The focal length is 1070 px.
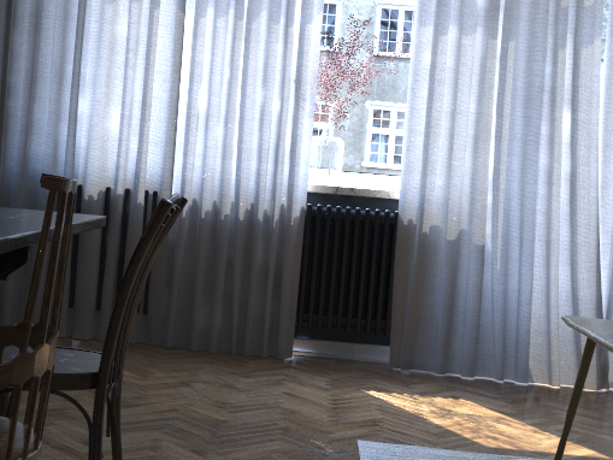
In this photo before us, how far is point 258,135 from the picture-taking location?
16.6ft

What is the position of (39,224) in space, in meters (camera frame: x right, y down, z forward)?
(-0.61, -0.01, 2.40)

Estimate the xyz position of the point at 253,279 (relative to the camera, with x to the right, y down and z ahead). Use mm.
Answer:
(-251, 234, 5043)

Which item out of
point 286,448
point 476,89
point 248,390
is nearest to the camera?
point 286,448

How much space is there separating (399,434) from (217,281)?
4.95 ft

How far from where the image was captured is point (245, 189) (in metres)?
5.03

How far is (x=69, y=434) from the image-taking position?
11.1ft

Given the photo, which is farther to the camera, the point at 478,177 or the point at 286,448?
the point at 478,177

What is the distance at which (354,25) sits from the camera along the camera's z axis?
4.91m

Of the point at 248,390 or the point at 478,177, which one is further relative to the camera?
the point at 478,177

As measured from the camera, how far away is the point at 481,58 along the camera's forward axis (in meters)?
5.02

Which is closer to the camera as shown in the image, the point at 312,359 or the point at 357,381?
the point at 357,381

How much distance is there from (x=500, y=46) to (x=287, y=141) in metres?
1.09

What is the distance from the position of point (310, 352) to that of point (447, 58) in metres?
1.56

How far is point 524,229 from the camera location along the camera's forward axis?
5.00 meters

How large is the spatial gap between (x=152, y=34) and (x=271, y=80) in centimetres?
61

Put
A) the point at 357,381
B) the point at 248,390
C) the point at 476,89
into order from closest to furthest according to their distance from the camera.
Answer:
the point at 248,390 < the point at 357,381 < the point at 476,89

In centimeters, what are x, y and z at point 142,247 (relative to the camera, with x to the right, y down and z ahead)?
(-36, 4, 236)

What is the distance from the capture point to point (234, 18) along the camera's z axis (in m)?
5.01

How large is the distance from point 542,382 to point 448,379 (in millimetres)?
450

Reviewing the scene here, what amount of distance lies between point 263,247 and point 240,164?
1.34 feet

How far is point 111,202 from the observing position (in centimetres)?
511

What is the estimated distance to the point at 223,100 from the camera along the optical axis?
505 centimetres
